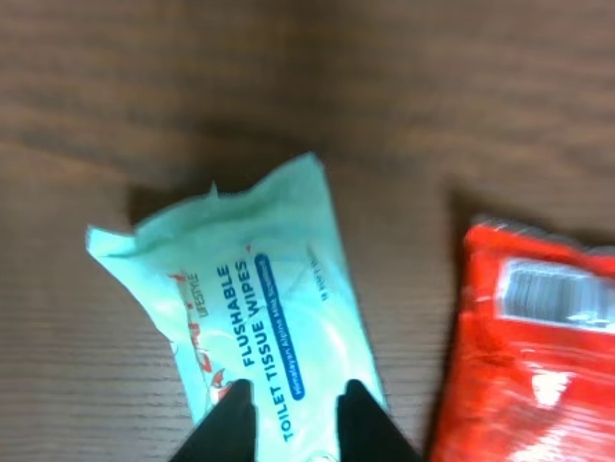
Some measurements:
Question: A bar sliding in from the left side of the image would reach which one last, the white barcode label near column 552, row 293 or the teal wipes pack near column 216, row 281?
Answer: The white barcode label

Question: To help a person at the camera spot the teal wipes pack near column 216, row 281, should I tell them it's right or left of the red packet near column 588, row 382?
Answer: Left

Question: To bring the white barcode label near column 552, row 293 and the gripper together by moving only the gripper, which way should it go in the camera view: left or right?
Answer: Right

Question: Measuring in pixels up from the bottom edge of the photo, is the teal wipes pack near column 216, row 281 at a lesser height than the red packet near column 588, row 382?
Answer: No

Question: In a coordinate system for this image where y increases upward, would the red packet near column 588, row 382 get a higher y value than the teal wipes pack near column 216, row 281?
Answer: No

